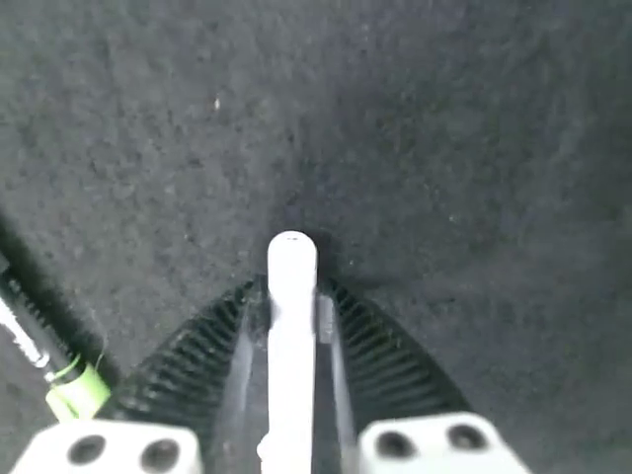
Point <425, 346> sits 133 mm from the camera.
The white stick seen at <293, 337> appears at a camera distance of 123 mm.
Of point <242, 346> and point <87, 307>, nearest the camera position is point <242, 346>.
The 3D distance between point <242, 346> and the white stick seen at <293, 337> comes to 24 mm.
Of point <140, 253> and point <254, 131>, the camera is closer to point <254, 131>.
